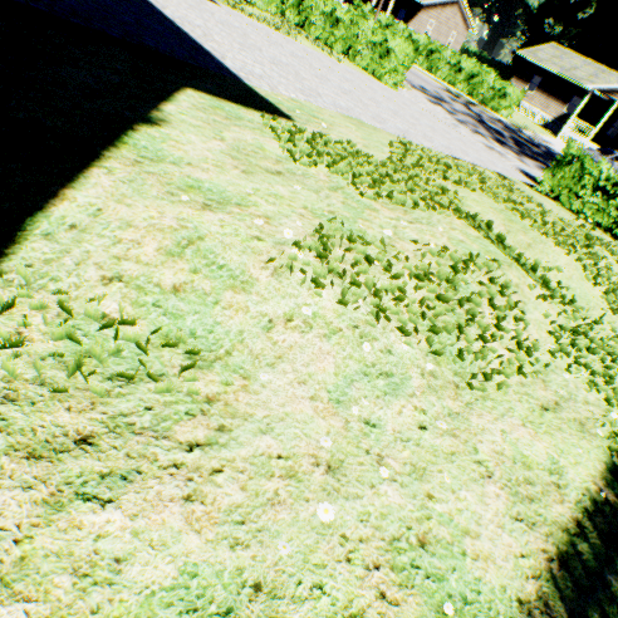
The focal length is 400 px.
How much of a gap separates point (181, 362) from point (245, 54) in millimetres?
8800

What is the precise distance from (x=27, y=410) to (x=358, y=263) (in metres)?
2.50

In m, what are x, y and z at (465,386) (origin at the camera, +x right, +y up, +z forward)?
(1.33, -0.66, 3.34)

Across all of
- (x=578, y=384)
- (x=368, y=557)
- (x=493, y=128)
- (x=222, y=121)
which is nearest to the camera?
(x=368, y=557)

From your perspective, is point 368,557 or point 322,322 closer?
point 368,557

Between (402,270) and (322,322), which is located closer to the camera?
(322,322)

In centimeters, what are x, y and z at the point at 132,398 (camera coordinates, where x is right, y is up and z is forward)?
(-92, -47, 208)

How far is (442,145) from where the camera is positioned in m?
13.1

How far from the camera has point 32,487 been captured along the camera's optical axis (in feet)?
5.15

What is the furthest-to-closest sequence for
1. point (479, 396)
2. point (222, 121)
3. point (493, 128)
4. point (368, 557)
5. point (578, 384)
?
point (493, 128) → point (222, 121) → point (578, 384) → point (479, 396) → point (368, 557)

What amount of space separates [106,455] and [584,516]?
3118mm

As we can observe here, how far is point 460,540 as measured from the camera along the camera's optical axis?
7.09ft

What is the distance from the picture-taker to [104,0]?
6863 mm

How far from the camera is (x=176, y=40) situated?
275 inches

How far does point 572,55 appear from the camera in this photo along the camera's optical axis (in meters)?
45.9

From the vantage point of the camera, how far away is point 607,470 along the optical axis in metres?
3.24

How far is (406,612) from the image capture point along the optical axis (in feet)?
5.64

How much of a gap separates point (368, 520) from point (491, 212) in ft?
18.8

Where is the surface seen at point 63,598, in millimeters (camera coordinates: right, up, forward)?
(-854, -1008, 1334)

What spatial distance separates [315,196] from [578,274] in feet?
15.4

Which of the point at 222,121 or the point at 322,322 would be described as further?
the point at 222,121

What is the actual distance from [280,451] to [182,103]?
424 cm

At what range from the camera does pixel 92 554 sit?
147 cm
